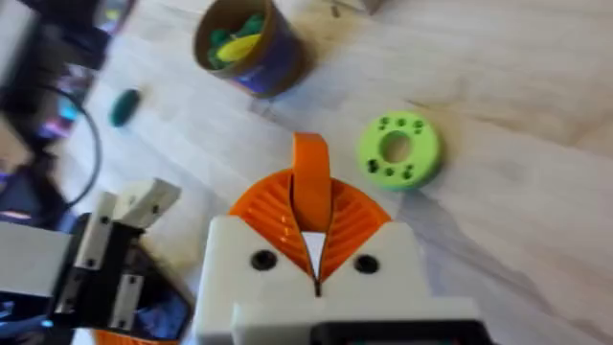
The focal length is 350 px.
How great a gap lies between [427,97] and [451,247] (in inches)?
6.95

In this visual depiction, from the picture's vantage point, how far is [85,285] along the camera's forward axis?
333 mm

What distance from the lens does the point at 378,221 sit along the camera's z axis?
0.544 ft

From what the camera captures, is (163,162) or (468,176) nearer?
(468,176)

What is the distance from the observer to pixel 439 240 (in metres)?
0.356

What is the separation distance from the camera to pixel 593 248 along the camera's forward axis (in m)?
0.295

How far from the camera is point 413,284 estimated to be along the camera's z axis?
128mm

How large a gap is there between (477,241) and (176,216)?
0.424 meters

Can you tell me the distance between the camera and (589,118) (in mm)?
334

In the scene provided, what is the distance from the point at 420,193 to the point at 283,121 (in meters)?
0.220

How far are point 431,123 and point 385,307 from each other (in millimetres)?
322

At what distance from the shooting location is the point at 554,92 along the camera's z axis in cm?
35.6

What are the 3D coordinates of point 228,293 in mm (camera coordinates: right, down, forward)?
(-29, 45, 125)

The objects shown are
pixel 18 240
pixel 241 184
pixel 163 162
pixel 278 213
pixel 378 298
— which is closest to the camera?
pixel 378 298

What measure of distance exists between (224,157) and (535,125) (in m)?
0.403

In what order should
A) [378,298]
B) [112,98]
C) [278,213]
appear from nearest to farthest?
[378,298] < [278,213] < [112,98]

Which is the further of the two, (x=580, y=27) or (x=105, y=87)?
(x=105, y=87)

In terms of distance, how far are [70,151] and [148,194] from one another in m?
0.529

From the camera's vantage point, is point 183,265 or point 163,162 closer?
point 183,265

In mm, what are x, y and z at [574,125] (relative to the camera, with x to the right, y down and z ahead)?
(254, -41, 337)

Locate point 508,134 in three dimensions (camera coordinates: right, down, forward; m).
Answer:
(0.204, -0.034, 0.361)

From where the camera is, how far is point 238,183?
1.660 ft

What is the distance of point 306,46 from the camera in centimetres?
52.9
